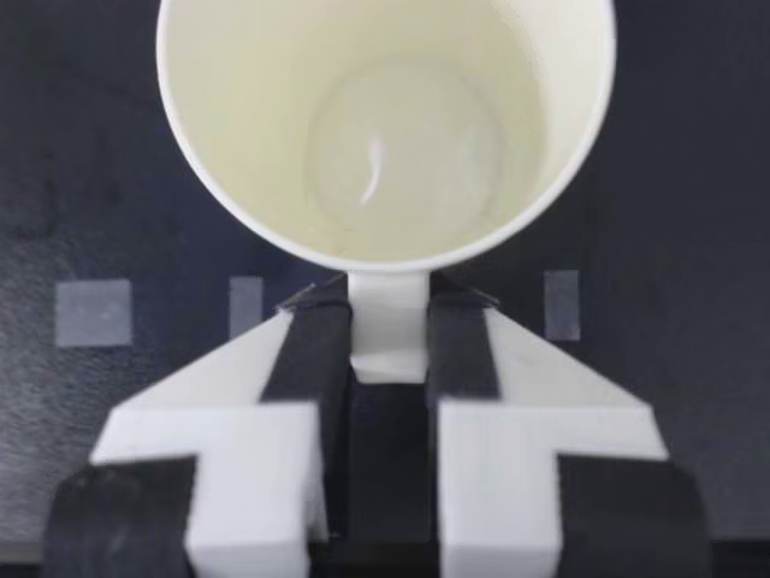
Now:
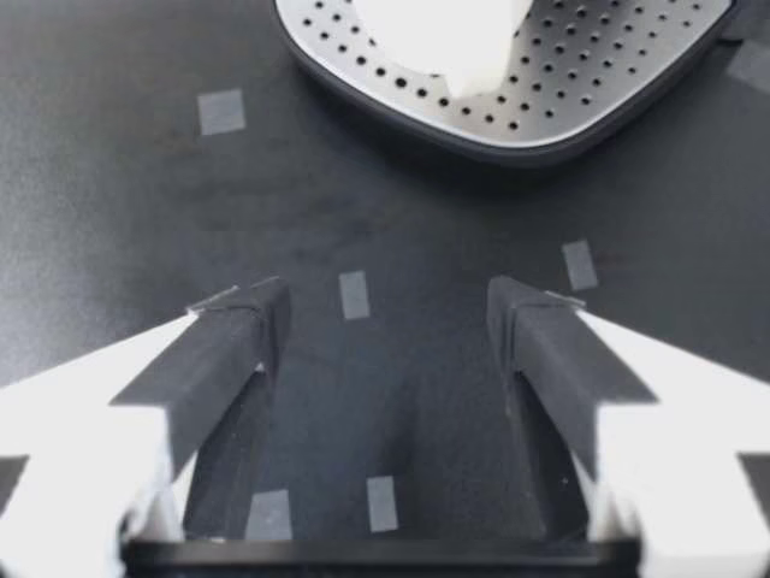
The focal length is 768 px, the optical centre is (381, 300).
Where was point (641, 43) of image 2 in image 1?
out of view
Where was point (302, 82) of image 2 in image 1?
out of view
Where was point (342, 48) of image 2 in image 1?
out of view
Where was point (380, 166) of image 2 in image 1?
out of view
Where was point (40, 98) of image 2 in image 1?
out of view
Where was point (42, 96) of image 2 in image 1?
out of view
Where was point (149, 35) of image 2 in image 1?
out of view
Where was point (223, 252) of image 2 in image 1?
out of view
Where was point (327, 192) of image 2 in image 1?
out of view
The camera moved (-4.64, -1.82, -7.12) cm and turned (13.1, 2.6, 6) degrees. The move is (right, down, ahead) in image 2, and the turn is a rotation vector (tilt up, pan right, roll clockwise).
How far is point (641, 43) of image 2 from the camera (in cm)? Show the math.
Same point in image 1: out of view, so can't triangulate
Depth by eye ≈ 28.6 cm
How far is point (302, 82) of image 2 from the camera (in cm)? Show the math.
Same point in image 1: out of view, so can't triangulate
Depth by eye ≈ 33.0 cm
